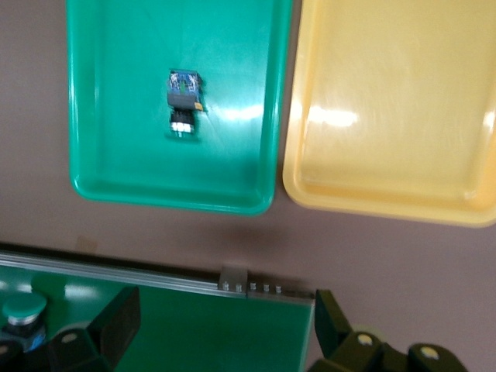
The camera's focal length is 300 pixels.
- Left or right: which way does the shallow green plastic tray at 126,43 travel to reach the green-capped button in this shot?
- Left
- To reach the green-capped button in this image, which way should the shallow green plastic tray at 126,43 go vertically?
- Down
